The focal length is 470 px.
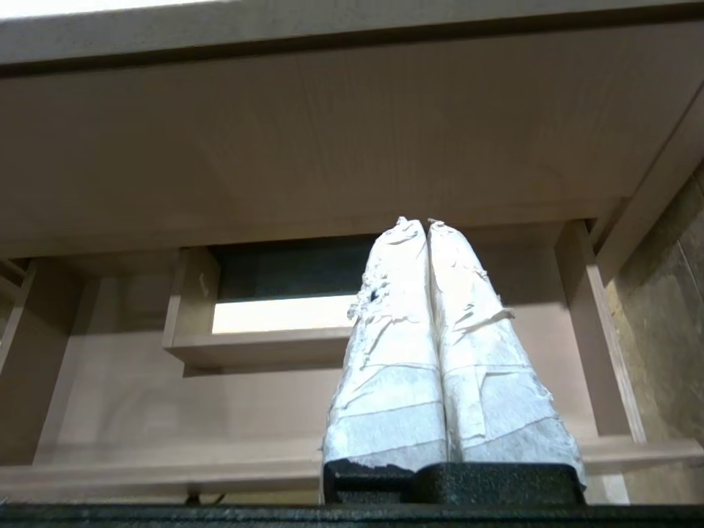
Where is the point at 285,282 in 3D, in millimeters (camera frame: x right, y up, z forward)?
(-124, -35, 908)

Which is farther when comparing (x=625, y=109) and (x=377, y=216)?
(x=377, y=216)

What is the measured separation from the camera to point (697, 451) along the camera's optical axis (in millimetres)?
619

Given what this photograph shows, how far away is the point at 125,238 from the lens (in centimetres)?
71.3

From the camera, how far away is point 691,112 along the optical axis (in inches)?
19.21

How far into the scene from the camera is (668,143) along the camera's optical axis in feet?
1.732

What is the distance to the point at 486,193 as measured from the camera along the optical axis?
2.015ft

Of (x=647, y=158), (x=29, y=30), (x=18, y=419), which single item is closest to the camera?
(x=29, y=30)

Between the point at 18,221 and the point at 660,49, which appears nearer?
the point at 660,49

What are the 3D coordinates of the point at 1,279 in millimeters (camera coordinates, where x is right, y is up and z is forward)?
(-563, -24, 801)

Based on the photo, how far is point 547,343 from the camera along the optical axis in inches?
29.82

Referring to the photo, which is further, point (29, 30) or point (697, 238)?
point (697, 238)

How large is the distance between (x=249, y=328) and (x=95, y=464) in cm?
31.3

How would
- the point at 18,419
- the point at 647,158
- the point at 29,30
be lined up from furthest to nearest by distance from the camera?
the point at 18,419
the point at 647,158
the point at 29,30

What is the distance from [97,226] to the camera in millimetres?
675

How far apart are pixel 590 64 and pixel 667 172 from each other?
9.28 inches

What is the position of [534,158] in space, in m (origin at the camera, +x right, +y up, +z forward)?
(0.218, 0.125, 0.553)

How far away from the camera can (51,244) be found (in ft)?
2.385

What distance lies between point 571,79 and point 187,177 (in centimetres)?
43.8

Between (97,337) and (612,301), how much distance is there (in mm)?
924

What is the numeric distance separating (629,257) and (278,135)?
1.965 feet

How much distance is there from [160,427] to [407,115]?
0.622 m

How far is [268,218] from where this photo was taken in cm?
66.7
